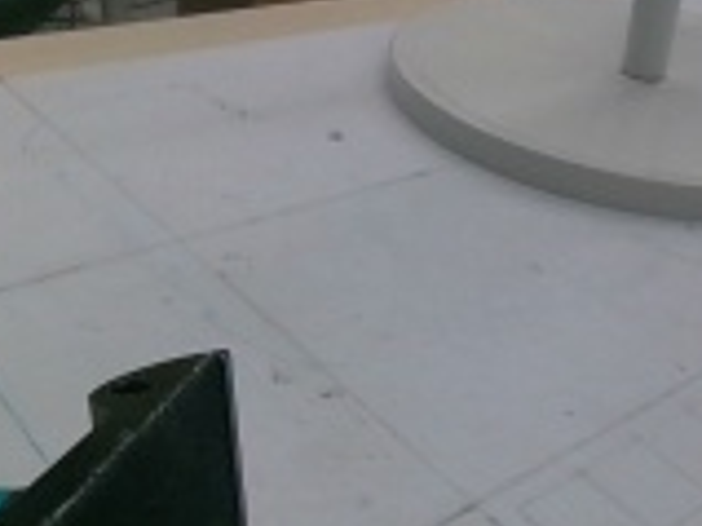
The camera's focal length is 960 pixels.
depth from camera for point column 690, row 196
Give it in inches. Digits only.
12.3
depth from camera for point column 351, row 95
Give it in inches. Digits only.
15.5
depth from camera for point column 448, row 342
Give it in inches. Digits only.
9.8
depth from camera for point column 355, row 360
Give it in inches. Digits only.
9.4
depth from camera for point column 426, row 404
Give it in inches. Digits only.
8.9
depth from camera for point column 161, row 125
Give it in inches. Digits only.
14.1
